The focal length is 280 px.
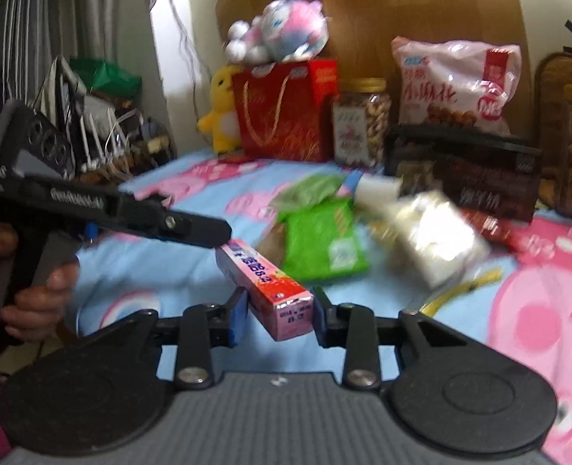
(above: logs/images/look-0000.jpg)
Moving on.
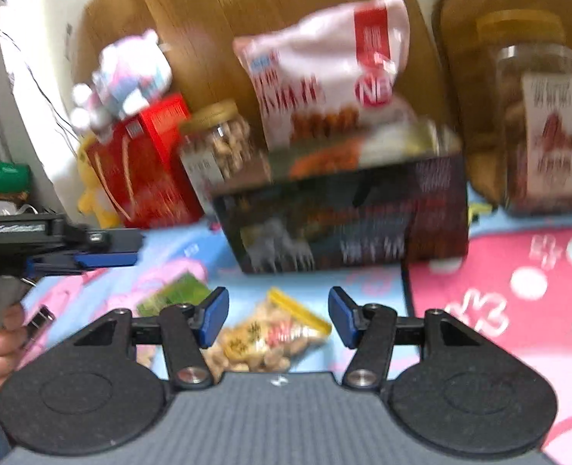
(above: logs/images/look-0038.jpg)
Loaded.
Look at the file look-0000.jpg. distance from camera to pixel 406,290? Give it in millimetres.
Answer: 198 millimeters.
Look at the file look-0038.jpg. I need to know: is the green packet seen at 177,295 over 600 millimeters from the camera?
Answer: No.
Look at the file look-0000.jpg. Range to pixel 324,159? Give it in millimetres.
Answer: 523 millimeters.
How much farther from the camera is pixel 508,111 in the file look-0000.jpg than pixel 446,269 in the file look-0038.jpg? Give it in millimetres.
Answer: 151 millimeters.
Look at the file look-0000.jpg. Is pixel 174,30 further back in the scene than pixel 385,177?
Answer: Yes.
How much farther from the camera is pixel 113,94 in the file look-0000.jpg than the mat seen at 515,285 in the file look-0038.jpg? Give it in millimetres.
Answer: 581 millimeters.
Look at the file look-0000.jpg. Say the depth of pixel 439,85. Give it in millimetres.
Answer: 364 millimeters.
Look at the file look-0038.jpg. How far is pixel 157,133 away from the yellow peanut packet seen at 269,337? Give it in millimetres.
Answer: 340 millimeters.
